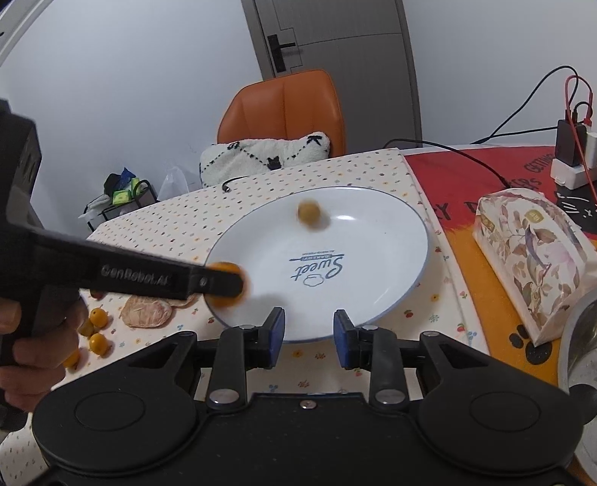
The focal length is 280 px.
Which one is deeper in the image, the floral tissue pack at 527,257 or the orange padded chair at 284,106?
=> orange padded chair
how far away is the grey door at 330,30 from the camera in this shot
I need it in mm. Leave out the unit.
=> 1264
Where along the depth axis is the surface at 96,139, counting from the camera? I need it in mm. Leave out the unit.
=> 1628
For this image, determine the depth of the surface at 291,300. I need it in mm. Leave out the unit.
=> 249
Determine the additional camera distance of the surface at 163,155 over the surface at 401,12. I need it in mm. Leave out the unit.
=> 599
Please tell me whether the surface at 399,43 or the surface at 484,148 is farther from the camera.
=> surface at 399,43
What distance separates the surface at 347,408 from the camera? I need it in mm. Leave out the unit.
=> 53
